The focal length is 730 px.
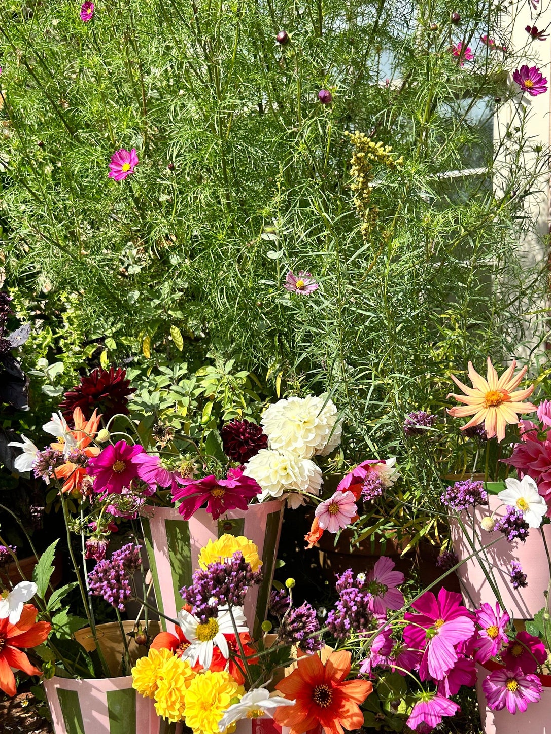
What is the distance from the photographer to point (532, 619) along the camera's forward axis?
1.42 meters

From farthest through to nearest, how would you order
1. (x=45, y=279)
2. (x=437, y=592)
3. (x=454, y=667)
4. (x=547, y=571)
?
(x=45, y=279) → (x=437, y=592) → (x=547, y=571) → (x=454, y=667)

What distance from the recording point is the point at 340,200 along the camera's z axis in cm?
181

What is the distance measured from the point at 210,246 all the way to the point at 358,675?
3.52 ft

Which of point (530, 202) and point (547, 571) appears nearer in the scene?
point (547, 571)

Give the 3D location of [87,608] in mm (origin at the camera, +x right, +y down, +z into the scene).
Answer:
(-345, 442, 1330)

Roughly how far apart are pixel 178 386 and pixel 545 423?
811 millimetres

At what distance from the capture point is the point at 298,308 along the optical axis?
1.70m

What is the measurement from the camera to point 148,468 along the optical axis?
50.6 inches

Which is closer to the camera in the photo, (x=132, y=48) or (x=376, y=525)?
(x=376, y=525)

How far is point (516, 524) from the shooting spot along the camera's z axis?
1.19 metres

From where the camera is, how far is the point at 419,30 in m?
2.07

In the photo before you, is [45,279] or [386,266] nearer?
[386,266]

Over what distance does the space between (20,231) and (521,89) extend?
146 centimetres

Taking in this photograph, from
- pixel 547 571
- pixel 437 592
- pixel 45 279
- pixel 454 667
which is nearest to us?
pixel 454 667

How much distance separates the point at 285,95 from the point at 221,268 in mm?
473

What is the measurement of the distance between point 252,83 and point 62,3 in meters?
0.78

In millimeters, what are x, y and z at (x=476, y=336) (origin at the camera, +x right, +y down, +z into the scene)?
(554, -83, 2002)

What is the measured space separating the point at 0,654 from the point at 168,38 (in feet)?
4.85

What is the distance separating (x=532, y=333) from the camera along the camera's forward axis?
2108 millimetres

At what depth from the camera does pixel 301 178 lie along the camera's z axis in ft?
6.14

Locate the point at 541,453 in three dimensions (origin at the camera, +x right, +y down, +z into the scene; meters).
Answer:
(0.48, 0.16, 1.28)

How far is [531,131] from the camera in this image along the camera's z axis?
2428 millimetres
